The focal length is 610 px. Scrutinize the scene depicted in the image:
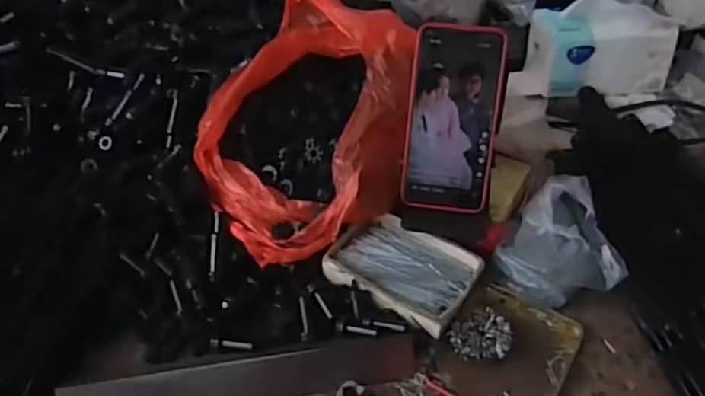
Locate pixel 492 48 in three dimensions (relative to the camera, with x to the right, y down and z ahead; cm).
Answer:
(12.0, -12.8, 51.8)

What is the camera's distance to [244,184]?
570 mm

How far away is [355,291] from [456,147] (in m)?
0.157

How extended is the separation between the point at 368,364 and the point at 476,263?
0.138m

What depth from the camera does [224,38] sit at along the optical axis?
0.674 m

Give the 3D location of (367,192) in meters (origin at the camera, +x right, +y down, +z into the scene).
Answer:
(0.014, -0.006, 0.592)

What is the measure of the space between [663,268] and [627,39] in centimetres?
27.3

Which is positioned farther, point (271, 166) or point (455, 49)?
point (271, 166)

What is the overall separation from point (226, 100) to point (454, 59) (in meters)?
0.225

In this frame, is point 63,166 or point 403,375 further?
point 63,166

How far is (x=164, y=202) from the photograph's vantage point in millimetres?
594

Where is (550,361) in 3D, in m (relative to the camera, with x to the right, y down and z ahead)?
(0.168, 0.139, 0.515)

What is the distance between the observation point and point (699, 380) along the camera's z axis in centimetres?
46.9

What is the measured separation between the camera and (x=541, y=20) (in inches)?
28.78

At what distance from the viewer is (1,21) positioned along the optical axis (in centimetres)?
71.8

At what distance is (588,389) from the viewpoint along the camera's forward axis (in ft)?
1.641

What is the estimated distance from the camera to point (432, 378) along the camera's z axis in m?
0.507

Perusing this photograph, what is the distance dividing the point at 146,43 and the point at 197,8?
0.253ft

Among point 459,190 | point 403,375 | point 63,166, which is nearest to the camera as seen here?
point 403,375

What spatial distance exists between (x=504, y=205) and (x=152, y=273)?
336 mm

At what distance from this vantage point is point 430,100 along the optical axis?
54.1 centimetres

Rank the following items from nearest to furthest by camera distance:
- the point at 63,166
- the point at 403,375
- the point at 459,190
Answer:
the point at 403,375 → the point at 459,190 → the point at 63,166

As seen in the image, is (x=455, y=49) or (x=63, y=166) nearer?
(x=455, y=49)
